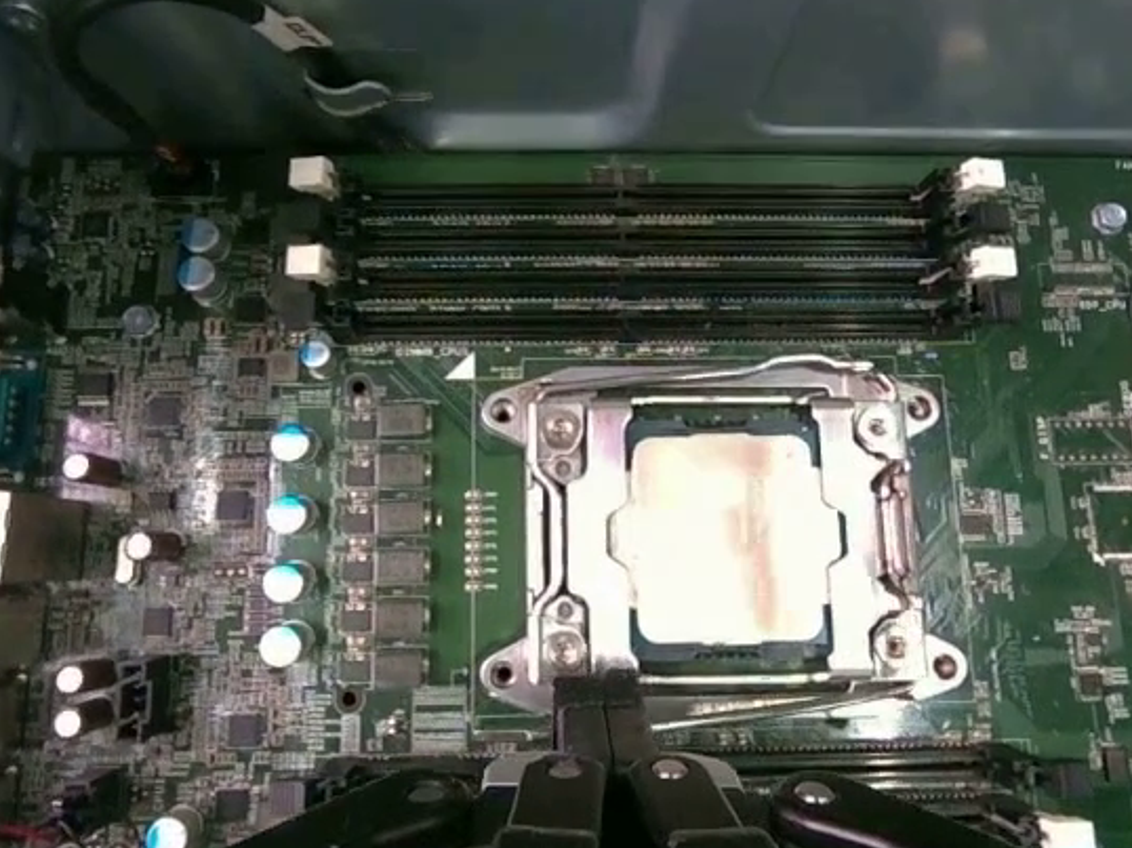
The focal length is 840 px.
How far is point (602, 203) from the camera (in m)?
0.193
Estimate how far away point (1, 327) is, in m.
0.177
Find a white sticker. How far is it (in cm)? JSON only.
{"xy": [287, 32], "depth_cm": 15.6}
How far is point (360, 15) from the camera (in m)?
0.156
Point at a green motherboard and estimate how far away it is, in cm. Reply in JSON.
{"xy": [1067, 474], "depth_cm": 18.7}
